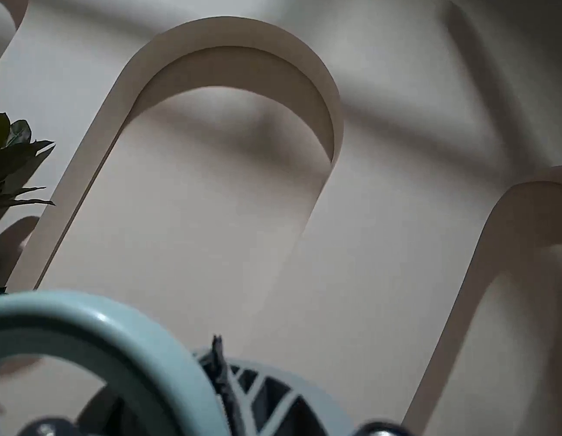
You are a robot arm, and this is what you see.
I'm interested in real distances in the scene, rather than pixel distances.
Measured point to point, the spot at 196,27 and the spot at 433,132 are 0.90 metres apart.
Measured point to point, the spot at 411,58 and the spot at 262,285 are 0.91 metres apart.
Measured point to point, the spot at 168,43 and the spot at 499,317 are 1.52 metres apart.
